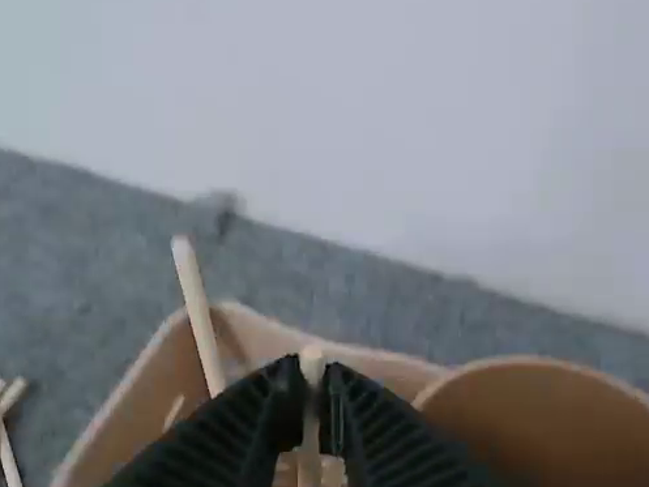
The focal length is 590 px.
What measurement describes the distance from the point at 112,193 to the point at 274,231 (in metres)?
0.125

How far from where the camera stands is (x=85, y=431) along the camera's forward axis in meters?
0.318

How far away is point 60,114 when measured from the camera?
17.34 inches

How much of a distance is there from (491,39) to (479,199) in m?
0.104

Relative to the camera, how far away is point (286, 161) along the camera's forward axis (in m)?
0.406

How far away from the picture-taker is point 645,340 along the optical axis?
1.306ft

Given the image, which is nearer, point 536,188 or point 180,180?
point 536,188

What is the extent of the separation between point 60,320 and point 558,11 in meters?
0.331

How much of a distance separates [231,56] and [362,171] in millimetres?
108

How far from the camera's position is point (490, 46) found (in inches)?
12.21

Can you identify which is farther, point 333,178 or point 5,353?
point 333,178

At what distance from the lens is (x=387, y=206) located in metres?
0.404

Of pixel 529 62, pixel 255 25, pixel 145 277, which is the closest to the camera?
pixel 529 62

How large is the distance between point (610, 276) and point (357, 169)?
0.181 metres

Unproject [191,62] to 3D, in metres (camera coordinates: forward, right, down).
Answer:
(0.377, -0.083, -0.114)

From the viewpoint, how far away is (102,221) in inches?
17.10

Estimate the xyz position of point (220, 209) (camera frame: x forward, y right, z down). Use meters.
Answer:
(0.453, -0.079, -0.026)

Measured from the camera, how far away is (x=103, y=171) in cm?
46.8

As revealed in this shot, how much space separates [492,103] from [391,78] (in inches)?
2.36

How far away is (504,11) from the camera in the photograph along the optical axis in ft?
0.972

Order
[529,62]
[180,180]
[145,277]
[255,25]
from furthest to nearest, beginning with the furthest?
[180,180] → [145,277] → [255,25] → [529,62]

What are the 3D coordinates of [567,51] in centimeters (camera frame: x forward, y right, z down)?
(29.9, 12.4, -9.8)

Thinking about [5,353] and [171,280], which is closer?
[5,353]
